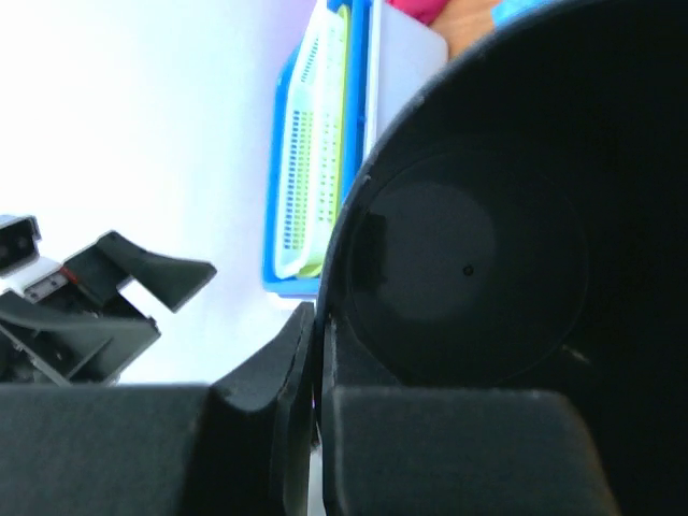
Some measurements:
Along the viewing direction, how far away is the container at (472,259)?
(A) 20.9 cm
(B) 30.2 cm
A

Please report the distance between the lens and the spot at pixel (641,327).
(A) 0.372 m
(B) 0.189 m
B

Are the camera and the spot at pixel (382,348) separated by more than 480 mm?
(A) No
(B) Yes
A

